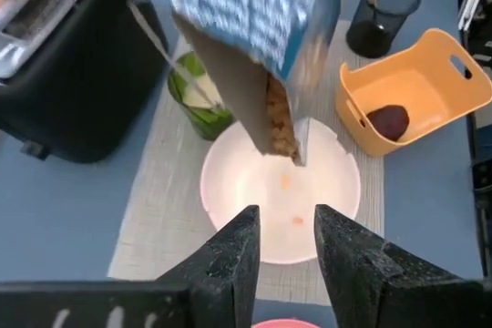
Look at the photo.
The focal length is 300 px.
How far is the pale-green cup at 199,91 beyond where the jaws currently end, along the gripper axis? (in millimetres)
295 millimetres
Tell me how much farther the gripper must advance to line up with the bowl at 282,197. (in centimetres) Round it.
28 centimetres
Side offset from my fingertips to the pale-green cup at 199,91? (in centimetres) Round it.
Left: 10 centimetres
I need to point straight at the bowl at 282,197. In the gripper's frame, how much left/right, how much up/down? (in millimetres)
Right: 12 millimetres, then down: 129 millimetres
